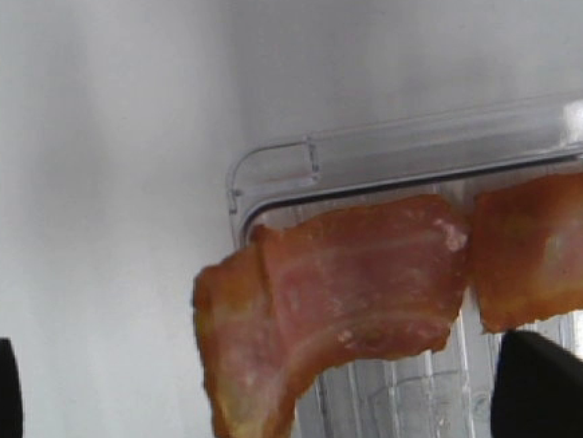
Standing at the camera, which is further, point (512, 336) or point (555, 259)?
point (555, 259)

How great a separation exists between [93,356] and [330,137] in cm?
9.8

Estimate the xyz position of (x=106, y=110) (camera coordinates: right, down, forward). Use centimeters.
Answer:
(-5.3, -3.1, 18.6)

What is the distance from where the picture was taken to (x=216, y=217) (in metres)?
0.195

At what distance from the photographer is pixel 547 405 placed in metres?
0.105

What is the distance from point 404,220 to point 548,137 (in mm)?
49

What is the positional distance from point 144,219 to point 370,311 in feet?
0.240

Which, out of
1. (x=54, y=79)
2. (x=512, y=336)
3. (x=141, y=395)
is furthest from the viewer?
(x=141, y=395)

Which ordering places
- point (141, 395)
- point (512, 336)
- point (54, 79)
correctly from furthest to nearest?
point (141, 395)
point (54, 79)
point (512, 336)

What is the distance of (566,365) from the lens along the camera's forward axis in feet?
0.346

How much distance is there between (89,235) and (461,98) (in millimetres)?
116

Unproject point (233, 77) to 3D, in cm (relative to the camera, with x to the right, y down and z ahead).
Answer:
(-1.7, -4.1, 18.8)

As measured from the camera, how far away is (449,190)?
0.198m

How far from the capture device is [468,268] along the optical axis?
0.199m

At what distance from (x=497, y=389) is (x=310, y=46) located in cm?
10.8

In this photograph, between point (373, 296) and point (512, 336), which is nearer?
point (512, 336)

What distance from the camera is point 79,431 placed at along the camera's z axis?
0.205 metres

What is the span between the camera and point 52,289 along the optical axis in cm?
19.5

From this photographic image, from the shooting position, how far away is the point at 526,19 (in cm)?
19.3

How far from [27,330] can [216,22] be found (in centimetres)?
10.7

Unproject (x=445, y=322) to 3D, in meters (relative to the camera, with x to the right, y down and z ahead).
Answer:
(0.046, 0.031, 0.204)

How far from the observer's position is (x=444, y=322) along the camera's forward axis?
0.204m
